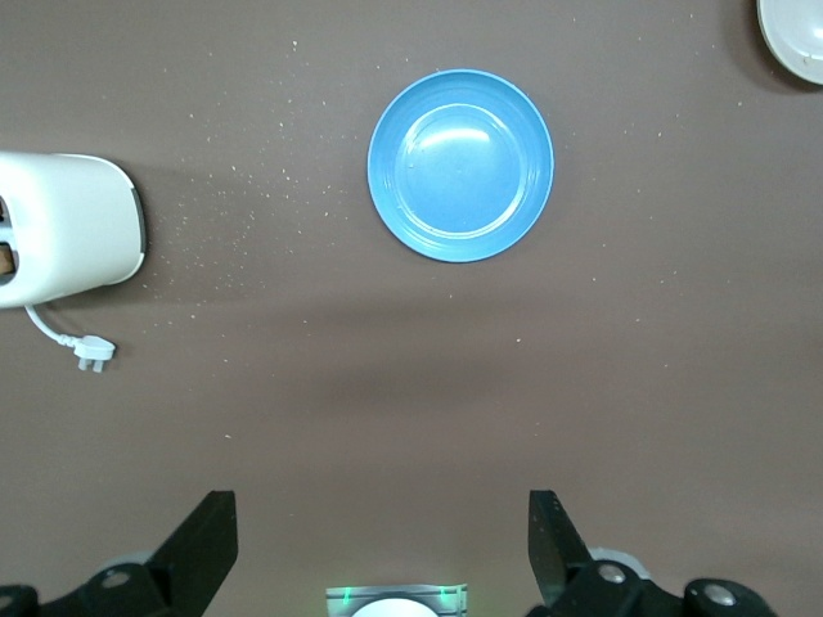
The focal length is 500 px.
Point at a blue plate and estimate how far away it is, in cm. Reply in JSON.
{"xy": [461, 157], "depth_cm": 54.4}
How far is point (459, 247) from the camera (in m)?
0.559
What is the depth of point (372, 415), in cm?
62.5
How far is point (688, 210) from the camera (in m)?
0.576
